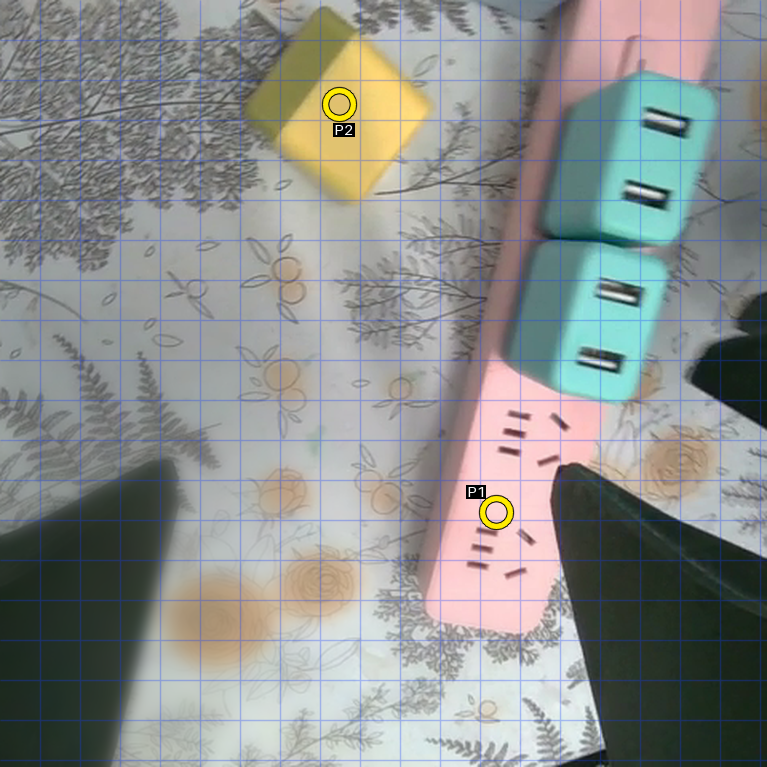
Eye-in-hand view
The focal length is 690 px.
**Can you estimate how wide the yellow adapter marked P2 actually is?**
Somewhere near 0.044 meters.

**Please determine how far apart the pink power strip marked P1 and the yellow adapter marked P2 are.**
About 0.140 meters, straight-line.

